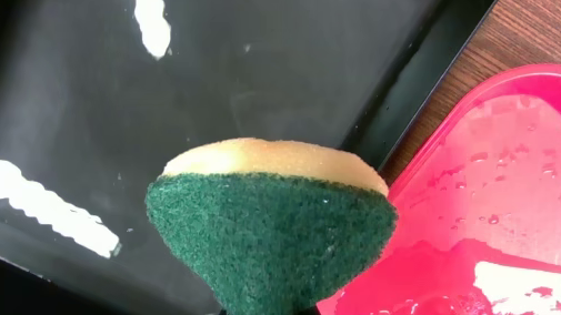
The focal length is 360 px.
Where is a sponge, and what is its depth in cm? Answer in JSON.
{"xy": [271, 242], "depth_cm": 7.1}
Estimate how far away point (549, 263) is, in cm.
21.1
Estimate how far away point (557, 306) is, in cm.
22.0
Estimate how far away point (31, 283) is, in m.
0.20
